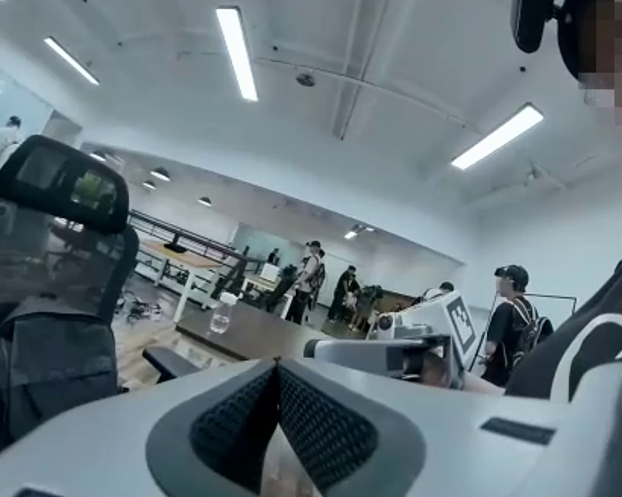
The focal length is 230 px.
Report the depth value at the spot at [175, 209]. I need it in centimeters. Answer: Roughly 443 cm from the viewpoint.
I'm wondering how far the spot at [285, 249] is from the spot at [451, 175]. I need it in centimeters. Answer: Approximately 333 cm.
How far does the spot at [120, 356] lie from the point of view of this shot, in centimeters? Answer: It's roughly 127 cm from the lens.
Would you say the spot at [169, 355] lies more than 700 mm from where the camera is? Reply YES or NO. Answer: NO.
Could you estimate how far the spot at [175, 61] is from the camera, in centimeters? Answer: It's 248 cm away.
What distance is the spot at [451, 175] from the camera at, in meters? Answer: Depth: 3.49 m.
